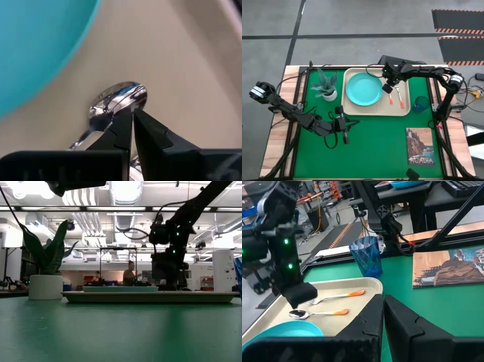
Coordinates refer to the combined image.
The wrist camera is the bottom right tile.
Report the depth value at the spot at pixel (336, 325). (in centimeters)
It's about 41.6 cm away.

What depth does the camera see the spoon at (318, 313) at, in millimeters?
About 469 mm from the camera.

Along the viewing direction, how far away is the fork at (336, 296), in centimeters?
Maybe 50.9 cm.

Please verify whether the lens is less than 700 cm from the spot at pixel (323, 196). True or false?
true

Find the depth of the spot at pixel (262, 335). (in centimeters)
That's 41.1 cm.

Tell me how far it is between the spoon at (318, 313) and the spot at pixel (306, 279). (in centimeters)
Close to 23.9 cm.

